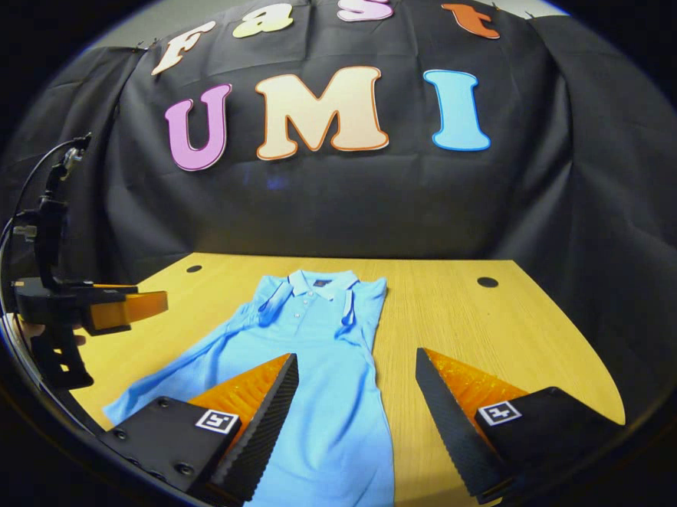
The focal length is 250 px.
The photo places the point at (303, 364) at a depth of twelve inches.
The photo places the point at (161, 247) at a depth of twenty-nine inches.
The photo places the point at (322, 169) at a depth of twenty-four inches.
